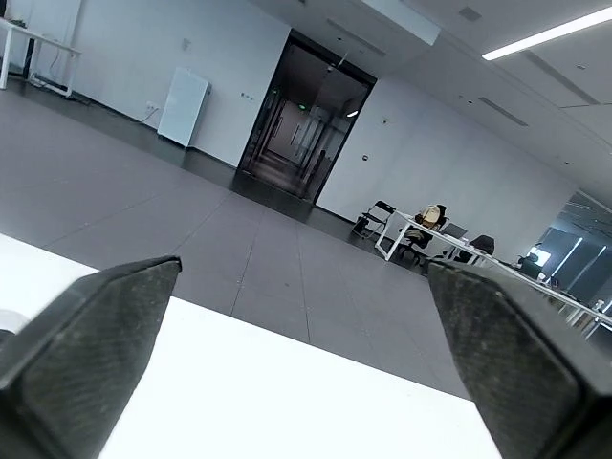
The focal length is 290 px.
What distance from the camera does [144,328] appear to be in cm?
7.9

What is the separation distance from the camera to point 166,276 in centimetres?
9.0

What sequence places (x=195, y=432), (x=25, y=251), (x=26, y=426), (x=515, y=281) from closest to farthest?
(x=26, y=426) → (x=515, y=281) → (x=195, y=432) → (x=25, y=251)

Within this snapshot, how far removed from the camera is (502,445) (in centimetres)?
6.2

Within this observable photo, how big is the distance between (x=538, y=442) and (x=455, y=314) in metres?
0.033

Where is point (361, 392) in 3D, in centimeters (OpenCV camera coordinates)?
(7.6, 19.5, 38.7)

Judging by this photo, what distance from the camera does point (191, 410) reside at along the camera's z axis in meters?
0.263

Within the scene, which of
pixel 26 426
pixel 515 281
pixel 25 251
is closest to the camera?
pixel 26 426

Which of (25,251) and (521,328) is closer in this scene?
(521,328)

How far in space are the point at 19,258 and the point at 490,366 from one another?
449mm

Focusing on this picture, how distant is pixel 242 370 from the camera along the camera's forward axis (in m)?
0.329

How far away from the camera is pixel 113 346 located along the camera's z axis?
0.213 feet

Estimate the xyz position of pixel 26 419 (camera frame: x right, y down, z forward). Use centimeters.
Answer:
(-4.1, 2.5, 4.1)

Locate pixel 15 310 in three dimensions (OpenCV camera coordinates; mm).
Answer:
(-271, 60, 269)

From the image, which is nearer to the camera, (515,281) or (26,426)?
(26,426)

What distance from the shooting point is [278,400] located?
0.316 metres

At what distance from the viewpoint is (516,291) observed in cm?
6.4

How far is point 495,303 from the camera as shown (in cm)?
6.4

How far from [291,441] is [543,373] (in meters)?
0.287

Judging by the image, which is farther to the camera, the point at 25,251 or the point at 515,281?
the point at 25,251

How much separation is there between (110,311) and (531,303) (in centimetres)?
8.9

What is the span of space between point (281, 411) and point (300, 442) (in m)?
0.034
